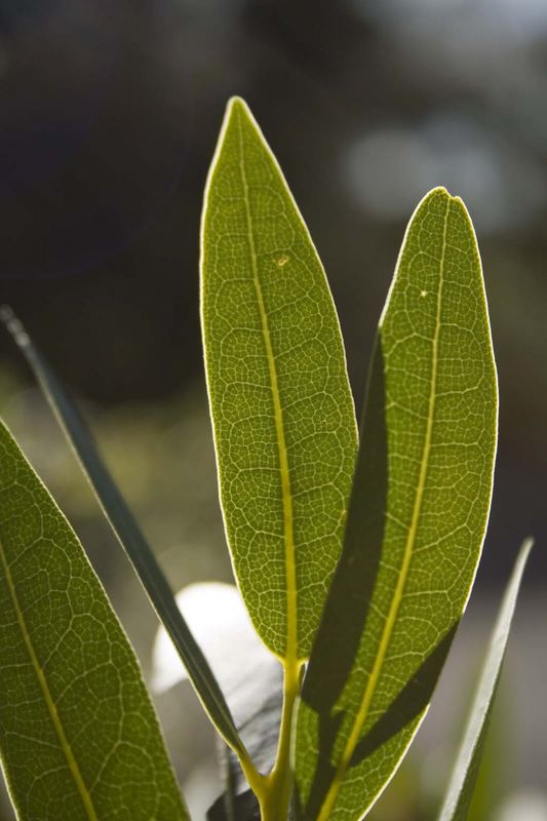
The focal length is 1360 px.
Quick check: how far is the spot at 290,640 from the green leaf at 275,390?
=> approximately 1.4 inches
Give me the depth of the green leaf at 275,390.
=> approximately 7.0 inches
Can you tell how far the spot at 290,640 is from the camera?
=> approximately 7.3 inches
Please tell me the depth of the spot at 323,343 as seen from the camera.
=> approximately 6.9 inches
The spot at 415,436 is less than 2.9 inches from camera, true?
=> no
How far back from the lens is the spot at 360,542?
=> approximately 6.8 inches
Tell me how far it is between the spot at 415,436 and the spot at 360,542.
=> approximately 0.6 inches
